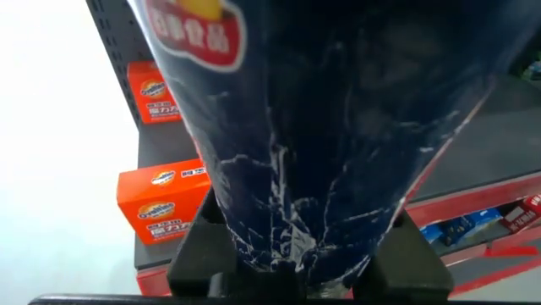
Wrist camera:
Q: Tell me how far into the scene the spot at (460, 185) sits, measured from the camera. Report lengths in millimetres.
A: It's roughly 477 millimetres from the lens.
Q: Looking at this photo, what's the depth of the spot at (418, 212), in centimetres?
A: 44.0 centimetres or so.
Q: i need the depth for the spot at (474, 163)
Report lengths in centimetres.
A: Roughly 51.8 centimetres from the viewpoint.
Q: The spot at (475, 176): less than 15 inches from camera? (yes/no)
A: no
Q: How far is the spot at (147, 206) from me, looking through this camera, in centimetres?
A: It's 30.0 centimetres away.
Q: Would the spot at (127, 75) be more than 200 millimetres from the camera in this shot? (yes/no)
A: yes
